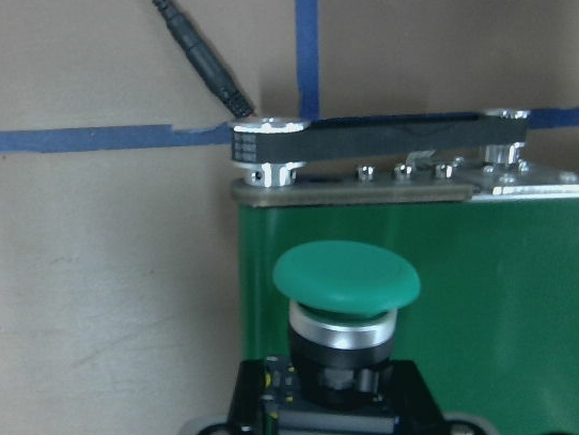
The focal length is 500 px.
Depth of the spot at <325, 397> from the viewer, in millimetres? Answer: 132 millimetres
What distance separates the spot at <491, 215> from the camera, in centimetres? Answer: 17.6 centimetres
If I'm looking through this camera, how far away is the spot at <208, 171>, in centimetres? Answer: 23.0 centimetres
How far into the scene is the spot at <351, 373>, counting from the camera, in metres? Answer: 0.127 metres
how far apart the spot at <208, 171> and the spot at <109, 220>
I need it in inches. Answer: 2.0 inches
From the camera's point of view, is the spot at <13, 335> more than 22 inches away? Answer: Nope
